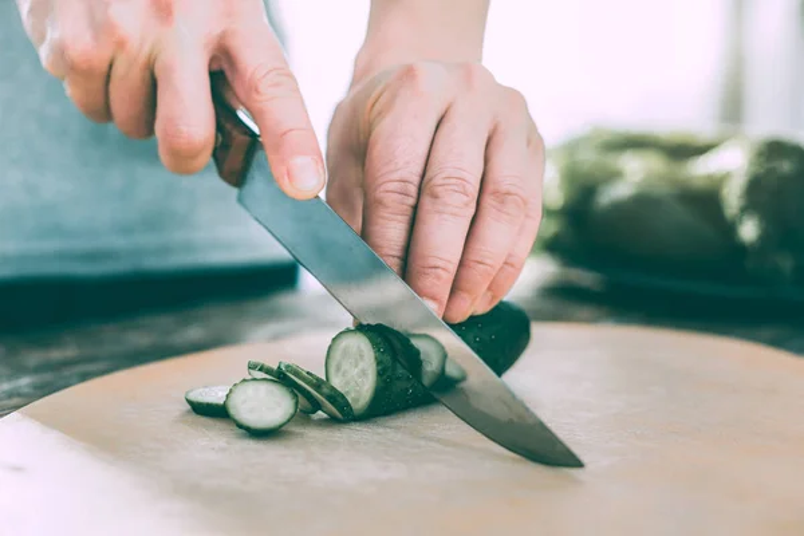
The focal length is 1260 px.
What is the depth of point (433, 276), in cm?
50.8
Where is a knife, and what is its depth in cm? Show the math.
Location: (371, 288)
Edges: (213, 98), (580, 465)
Size in pixels = sqrt((580 - 213)**2 + (465 - 98)**2) = 519 px
Actual size ~ 21.1 cm
Distance from the camera = focal length * actual size / size in pixels = 1260 * 21.1 / 519 = 51.2 cm
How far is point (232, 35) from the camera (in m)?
0.52
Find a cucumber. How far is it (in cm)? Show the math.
Location: (420, 355)
Edges: (328, 379), (529, 331)
Size in pixels = sqrt((529 - 328)**2 + (379 - 331)**2) = 207 px
Actual size ~ 8.4 cm
Distance from the camera = focal length * actual size / size in pixels = 1260 * 8.4 / 207 = 51.1 cm
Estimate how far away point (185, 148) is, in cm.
51.4
